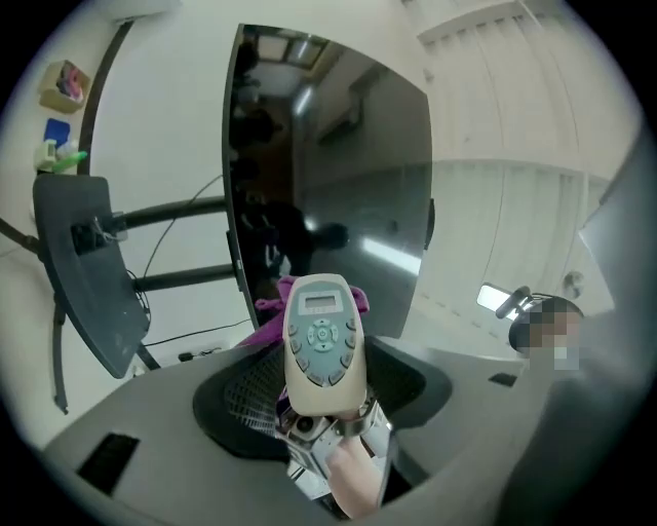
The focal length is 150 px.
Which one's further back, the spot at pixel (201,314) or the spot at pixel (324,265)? spot at pixel (201,314)
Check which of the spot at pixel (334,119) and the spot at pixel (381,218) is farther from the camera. spot at pixel (381,218)
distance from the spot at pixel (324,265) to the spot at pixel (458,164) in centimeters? 151.6
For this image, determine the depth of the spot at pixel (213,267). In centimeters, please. 41.4
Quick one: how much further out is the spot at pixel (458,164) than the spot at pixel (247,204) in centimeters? 68.4
